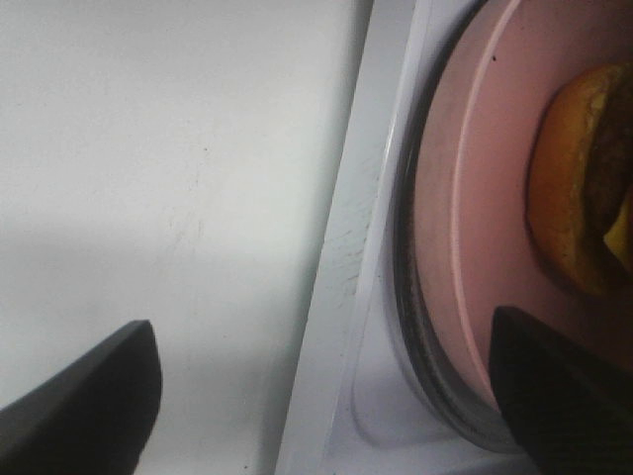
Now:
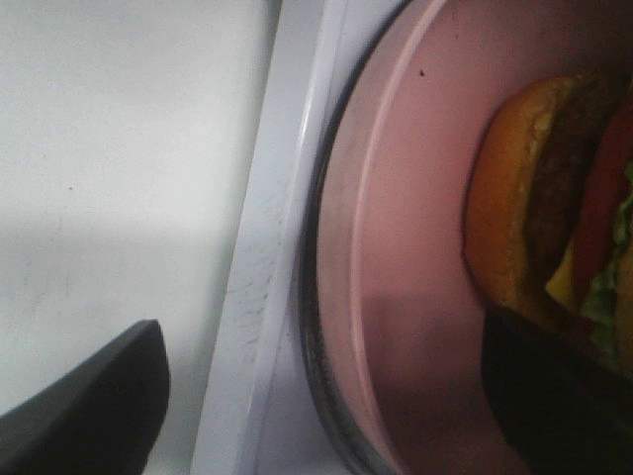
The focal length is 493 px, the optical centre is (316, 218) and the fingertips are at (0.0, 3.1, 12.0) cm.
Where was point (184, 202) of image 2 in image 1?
[287, 168]
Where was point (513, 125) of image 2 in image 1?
[572, 104]
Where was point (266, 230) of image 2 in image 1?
[363, 186]
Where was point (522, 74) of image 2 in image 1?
[576, 64]
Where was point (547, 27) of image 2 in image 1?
[596, 24]
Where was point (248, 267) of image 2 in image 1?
[346, 219]
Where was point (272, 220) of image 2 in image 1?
[369, 178]
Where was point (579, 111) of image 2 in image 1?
[630, 91]
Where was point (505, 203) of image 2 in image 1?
[566, 169]
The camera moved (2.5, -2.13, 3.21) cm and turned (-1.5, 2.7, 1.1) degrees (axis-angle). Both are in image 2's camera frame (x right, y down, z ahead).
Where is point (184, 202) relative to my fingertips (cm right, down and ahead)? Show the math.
In image 1: (287, 168)
Lens distortion: small
Corrected for the turn = (287, 168) rotated by (1.5, -2.7, -1.1) degrees = (262, 155)
Disparity in x = 262 - 184 = 78 px
Pixels from centre = 262 - 316 = -54 px
Depth = (focal length × move right - pixels from centre × move ahead) / disparity = (493 × 2.5 - (-54) × 3.21) / 78 = (1232.5 - (-173.34)) / 78 = 1405.84 / 78 = 18.0 cm
Right of the camera = (x - centre x) × depth / focal length = (184 - 316) × 18.0 / 493 = -4.8 cm
Down from the camera = (y - centre y) × depth / focal length = (202 - 218) × 18.0 / 493 = -0.6 cm
Offset = (right, down, depth) - fingertips = (-4.8, -0.6, 18.0) - (0.0, 3.1, 12.0) = (-4.8, -3.7, 6.0) cm
Would closing now pinch that exact spot? no
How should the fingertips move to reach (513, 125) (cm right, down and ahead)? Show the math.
In image 1: (572, 104)
Lens distortion: small
Corrected for the turn = (572, 104) rotated by (1.5, -2.7, -1.1) degrees = (542, 88)
Disparity in y = 88 - 125 = -37 px
Pixels from centre = 88 - 218 = -130 px
Depth = (focal length × move down - pixels from centre × move ahead) / disparity = (493 × (-2.13) - (-130) × 3.21) / (-37) = (-1050.09 - (-417.3)) / (-37) = -632.79 / (-37) = 17.1 cm
Right of the camera = (x - centre x) × depth / focal length = (513 - 316) × 17.1 / 493 = 6.8 cm
Down from the camera = (y - centre y) × depth / focal length = (125 - 218) × 17.1 / 493 = -3.2 cm
Offset = (right, down, depth) - fingertips = (6.8, -3.2, 17.1) - (0.0, 3.1, 12.0) = (6.8, -6.3, 5.1) cm
Would closing now pinch that exact spot? no
